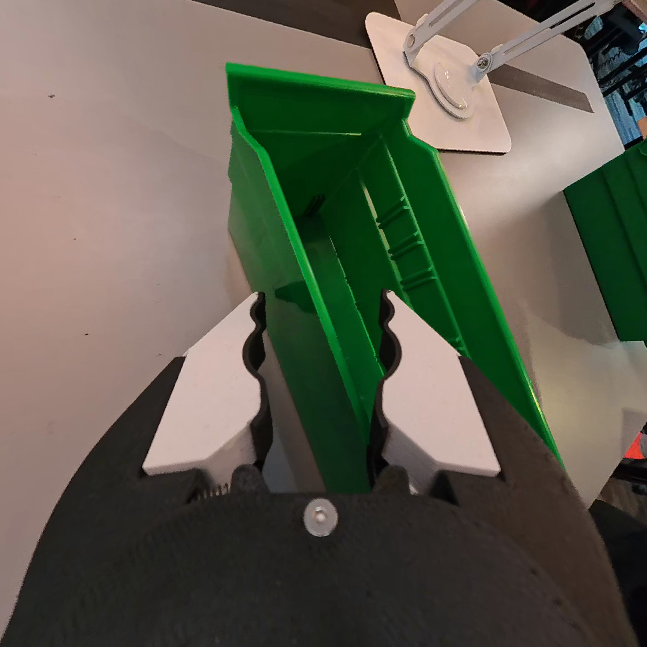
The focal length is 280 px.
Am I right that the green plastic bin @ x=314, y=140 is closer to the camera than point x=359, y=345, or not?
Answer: yes
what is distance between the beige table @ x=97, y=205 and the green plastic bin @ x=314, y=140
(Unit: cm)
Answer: It's about 13.3 cm.
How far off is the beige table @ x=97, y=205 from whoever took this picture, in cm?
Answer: I'd estimate 16.6 cm.
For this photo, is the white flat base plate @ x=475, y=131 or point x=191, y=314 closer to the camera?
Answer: Point x=191, y=314 is nearer.
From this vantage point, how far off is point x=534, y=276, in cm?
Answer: Looks like 37.5 cm.
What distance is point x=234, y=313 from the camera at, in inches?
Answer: The camera is 4.4 in from point x=234, y=313.
